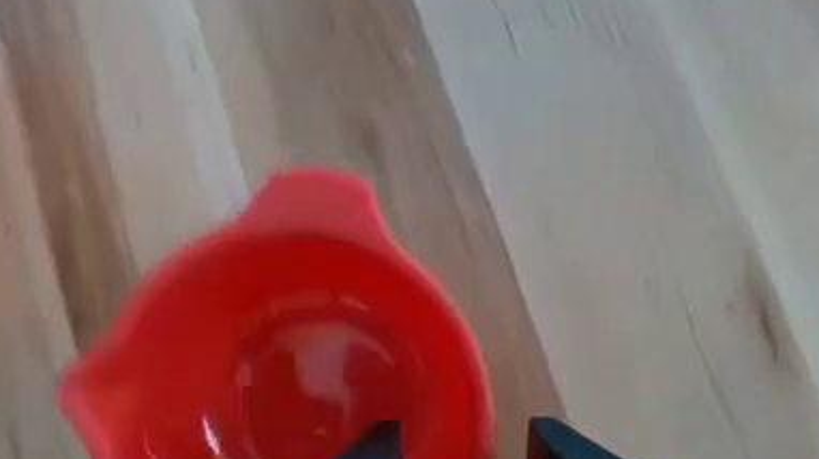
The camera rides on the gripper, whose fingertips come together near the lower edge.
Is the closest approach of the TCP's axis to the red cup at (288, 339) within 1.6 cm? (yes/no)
no
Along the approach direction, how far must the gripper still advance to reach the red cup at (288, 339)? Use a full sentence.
In the pointing direction, the distance still to close between the jaws and the red cup at (288, 339) is 0.020 m.
